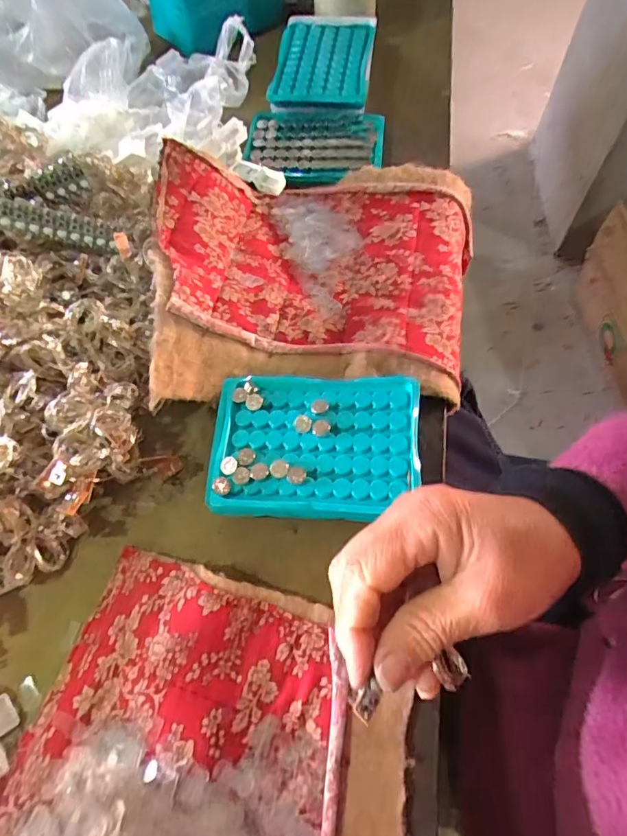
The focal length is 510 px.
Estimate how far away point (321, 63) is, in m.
0.530
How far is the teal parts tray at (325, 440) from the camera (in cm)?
33.9
